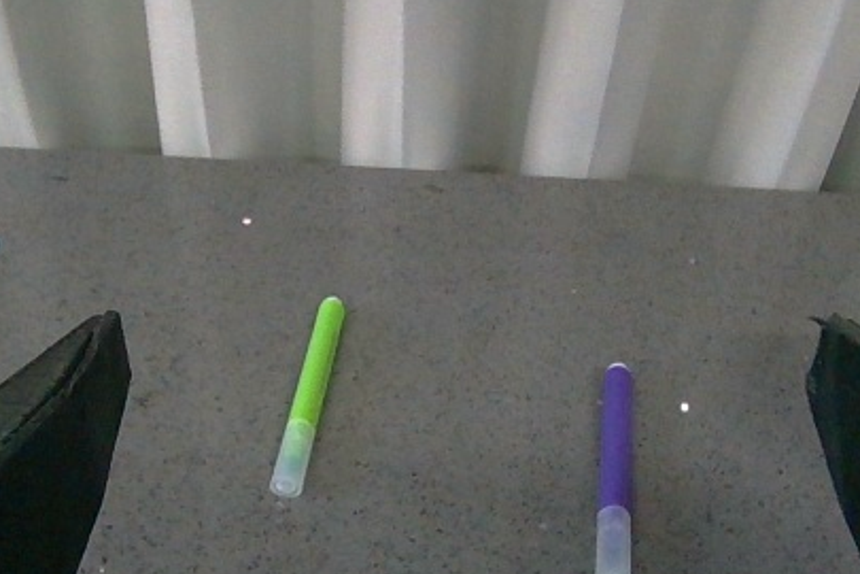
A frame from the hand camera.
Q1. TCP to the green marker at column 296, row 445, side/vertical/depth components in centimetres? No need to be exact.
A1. 5 to the left, 26 down, 22 forward

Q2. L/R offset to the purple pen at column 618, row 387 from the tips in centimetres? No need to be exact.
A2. 12 to the right

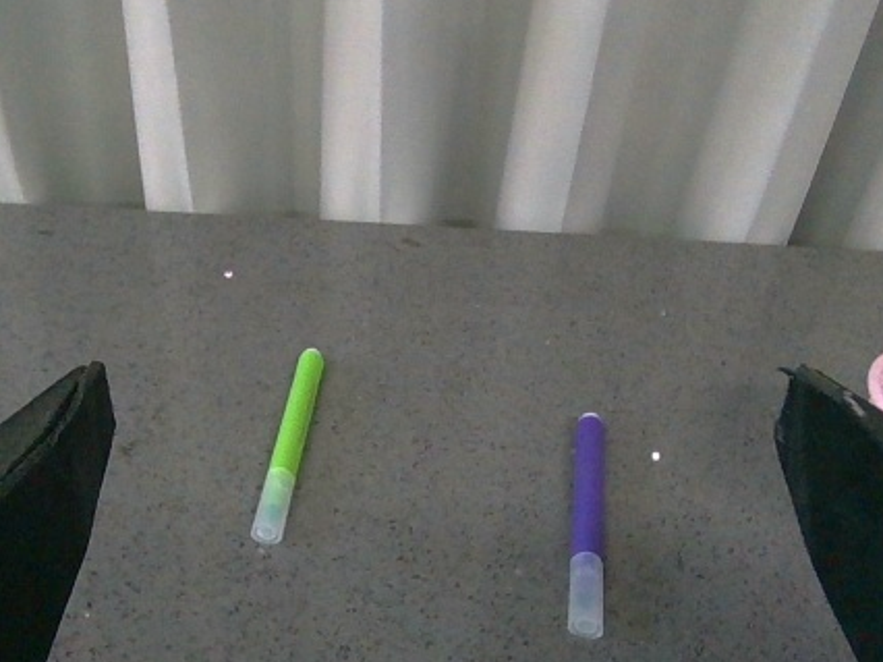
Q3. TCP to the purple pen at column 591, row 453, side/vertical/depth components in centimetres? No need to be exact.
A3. 12 to the right, 27 down, 26 forward

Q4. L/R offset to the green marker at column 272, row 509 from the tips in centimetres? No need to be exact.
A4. 5 to the left

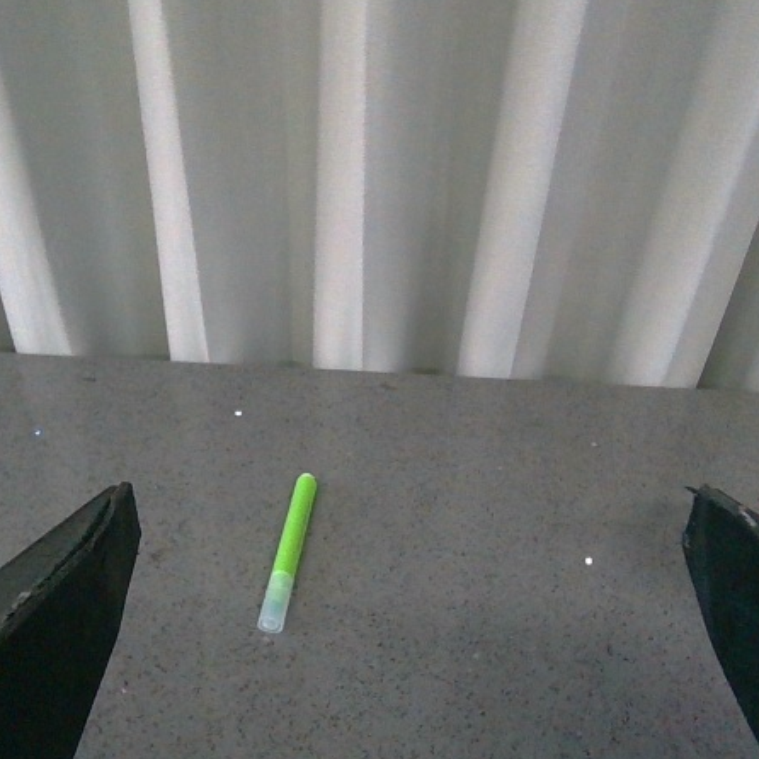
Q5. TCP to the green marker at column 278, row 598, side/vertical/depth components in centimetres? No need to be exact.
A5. 5 to the left, 27 down, 22 forward

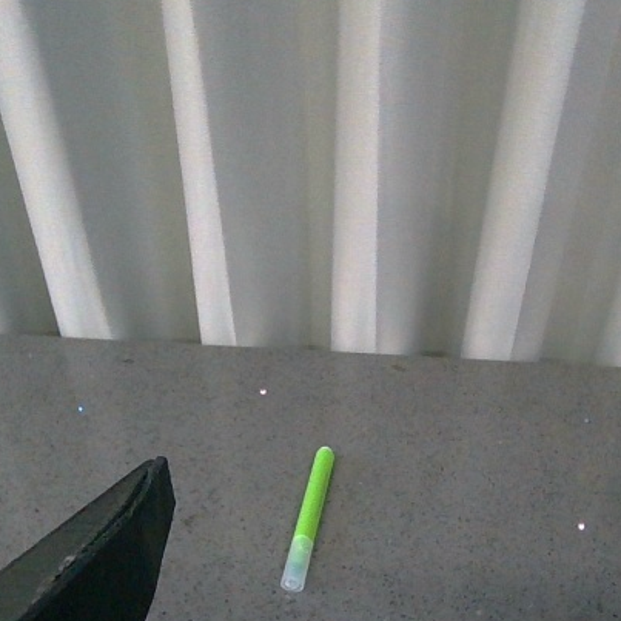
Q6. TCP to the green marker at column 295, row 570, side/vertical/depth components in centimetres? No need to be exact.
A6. 5 to the left, 26 down, 21 forward

